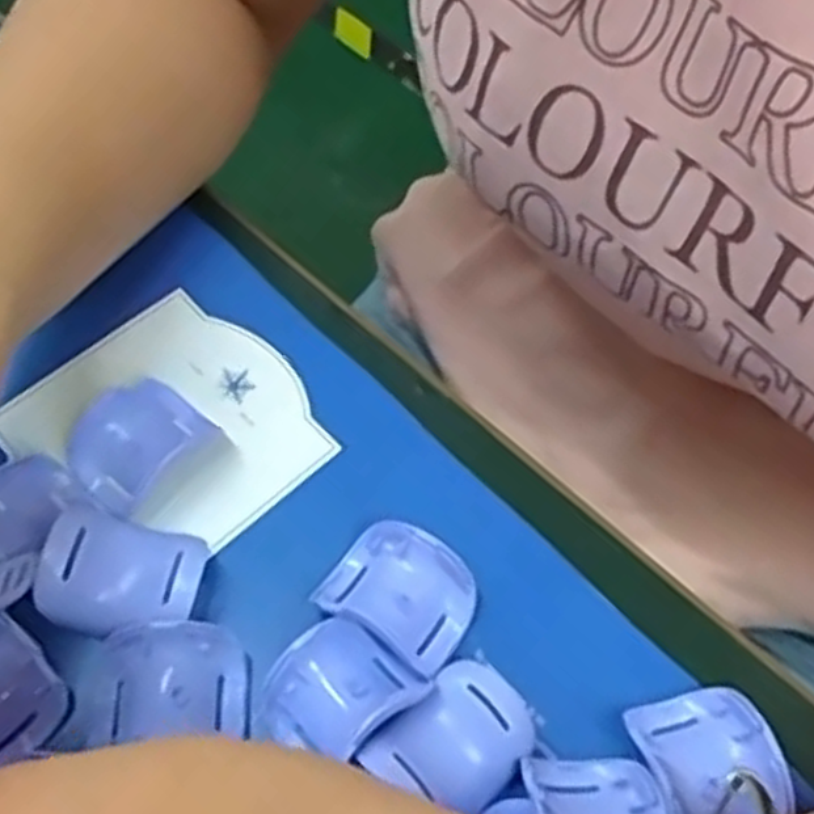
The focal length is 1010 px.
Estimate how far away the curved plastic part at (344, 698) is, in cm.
24.7
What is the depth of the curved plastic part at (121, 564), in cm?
26.0
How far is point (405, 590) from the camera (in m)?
0.260
